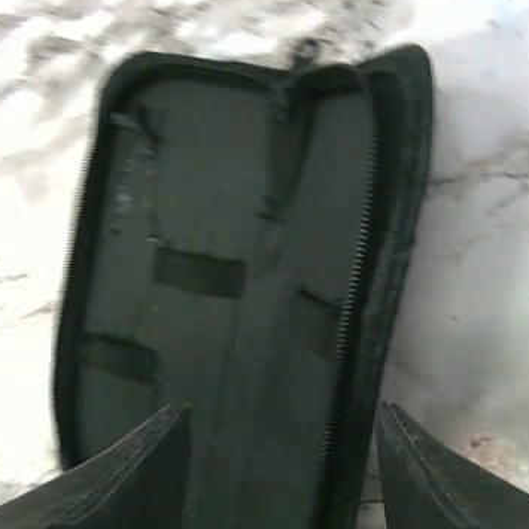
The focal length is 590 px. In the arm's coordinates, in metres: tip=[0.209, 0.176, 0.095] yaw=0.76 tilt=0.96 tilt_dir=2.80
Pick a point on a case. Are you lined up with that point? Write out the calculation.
Case: pixel (246, 218)
Where the gripper would land if lowered vertically: (371, 393)
Error right in the image ~ -0.061 m
Error up in the image ~ 0.064 m
Image right, in the arm's axes = (cos(yaw), sin(yaw)) = (cos(0.76), sin(0.76)) = (0.725, 0.689)
Image up, in the arm's axes = (-sin(yaw), cos(yaw)) = (-0.689, 0.725)
Move = error right * image right + error up * image up = -0.061 * (0.725, 0.689) + 0.064 * (-0.689, 0.725) = (-0.088, 0.004) m
Target = tip + move = (0.209, 0.176) + (-0.088, 0.004) = (0.121, 0.180) m
Length of the move = sqrt((-0.088)**2 + 0.004**2) = 0.088 m
Lined up (within 0.02 m)? 0.088 >= 0.02, so no
